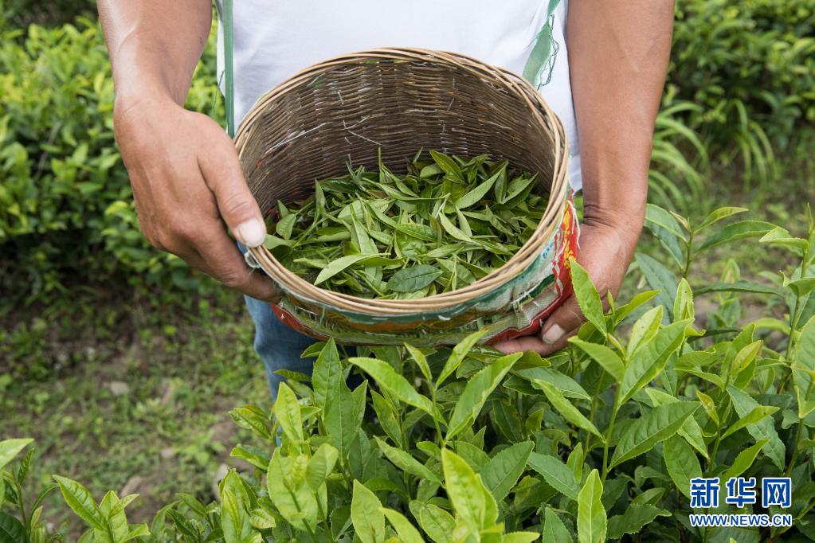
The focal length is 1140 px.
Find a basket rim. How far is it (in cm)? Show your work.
Pixel: (476, 287)
Endpoints: (249, 250), (565, 135)
Size in the image = √((565 - 249)² + (250 - 135)²) = 336 px
Actual size ≈ 24.0 cm
Depth = focal length × actual size / size in the image = 1140 × 24.0 / 336 = 81.4 cm
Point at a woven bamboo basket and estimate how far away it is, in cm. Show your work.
Pixel: (397, 129)
Endpoints: (248, 182), (563, 136)
Size in the image = √((563 - 248)² + (182 - 136)²) = 318 px
Actual size ≈ 26.6 cm
Depth = focal length × actual size / size in the image = 1140 × 26.6 / 318 = 95.4 cm
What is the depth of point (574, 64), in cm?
100.5
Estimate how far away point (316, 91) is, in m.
0.943
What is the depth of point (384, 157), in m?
1.030
